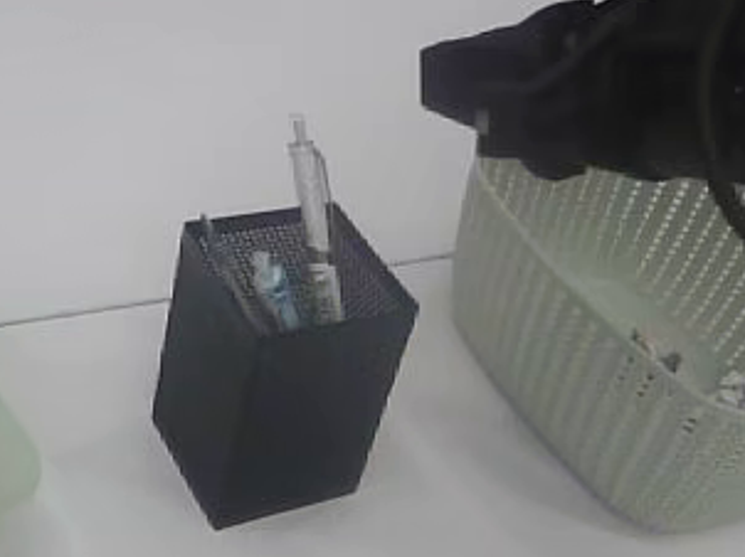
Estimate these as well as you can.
Quick one: is the black pen holder near (267, 410) under 20 centimetres wide?
yep
Looking at this photo, what's the depth of the black pen holder near (267, 410) in centimeters?
roughly 46.4 centimetres
